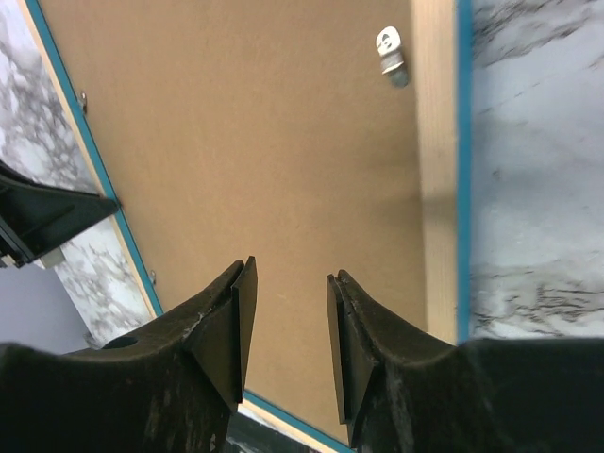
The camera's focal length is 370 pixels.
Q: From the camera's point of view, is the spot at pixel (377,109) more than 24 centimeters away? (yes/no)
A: No.
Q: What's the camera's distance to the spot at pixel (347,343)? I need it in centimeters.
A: 9.3 centimeters.
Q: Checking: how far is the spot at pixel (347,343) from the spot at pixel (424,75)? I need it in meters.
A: 0.107 meters.
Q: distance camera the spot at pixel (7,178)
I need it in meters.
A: 0.307 meters.
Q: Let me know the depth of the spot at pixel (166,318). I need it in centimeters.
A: 9.2 centimeters.
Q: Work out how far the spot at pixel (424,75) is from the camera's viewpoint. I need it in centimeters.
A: 14.2 centimeters.
